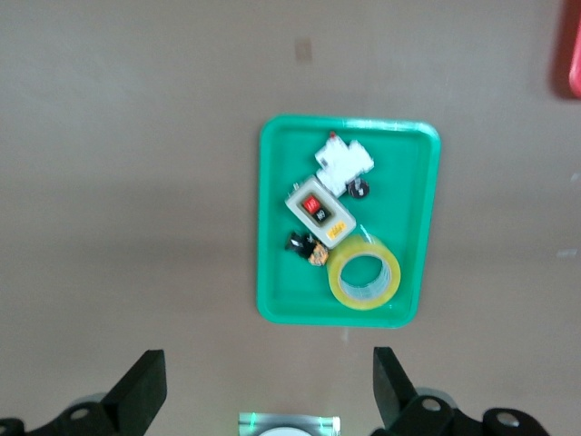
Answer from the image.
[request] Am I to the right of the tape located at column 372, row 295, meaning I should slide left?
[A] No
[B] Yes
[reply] [A] No
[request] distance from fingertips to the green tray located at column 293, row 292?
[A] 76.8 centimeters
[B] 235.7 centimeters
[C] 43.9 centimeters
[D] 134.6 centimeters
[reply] [C] 43.9 centimeters
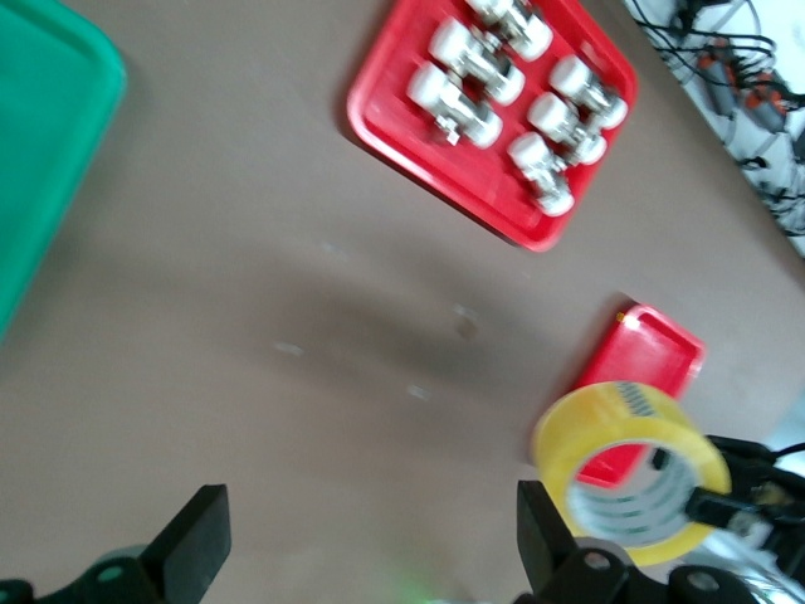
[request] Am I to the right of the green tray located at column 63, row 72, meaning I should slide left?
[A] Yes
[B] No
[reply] [A] Yes
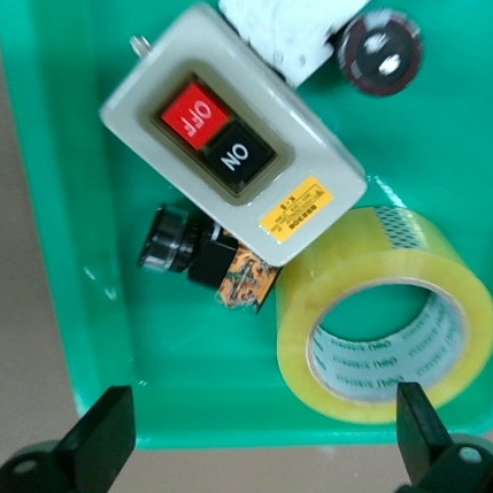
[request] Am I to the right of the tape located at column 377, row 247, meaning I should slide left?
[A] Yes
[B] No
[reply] [B] No
